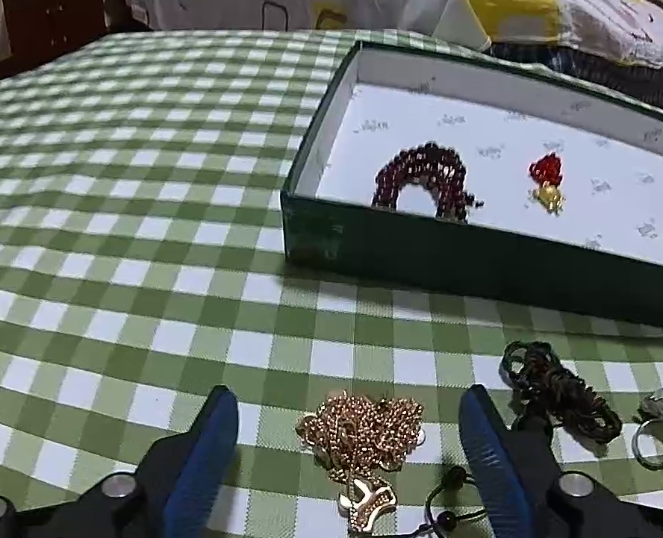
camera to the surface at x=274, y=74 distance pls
Approx. 33.1 cm.
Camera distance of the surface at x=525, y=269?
Approx. 16.0 cm.
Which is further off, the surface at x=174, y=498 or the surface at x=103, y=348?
The surface at x=103, y=348.
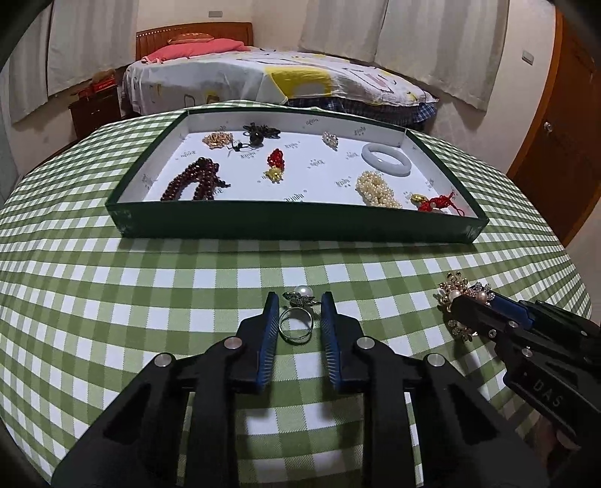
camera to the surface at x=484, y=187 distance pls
Approx. 30.8 cm.
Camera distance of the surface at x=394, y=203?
Approx. 20.1 cm.
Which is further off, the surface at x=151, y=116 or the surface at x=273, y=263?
The surface at x=151, y=116.
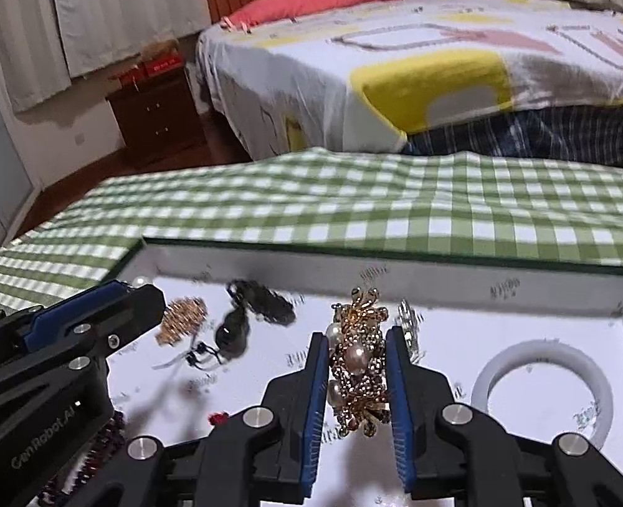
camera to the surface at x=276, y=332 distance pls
Approx. 21.3 cm.
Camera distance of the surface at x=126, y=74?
Approx. 170.2 cm.
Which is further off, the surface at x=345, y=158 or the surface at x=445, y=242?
The surface at x=345, y=158.
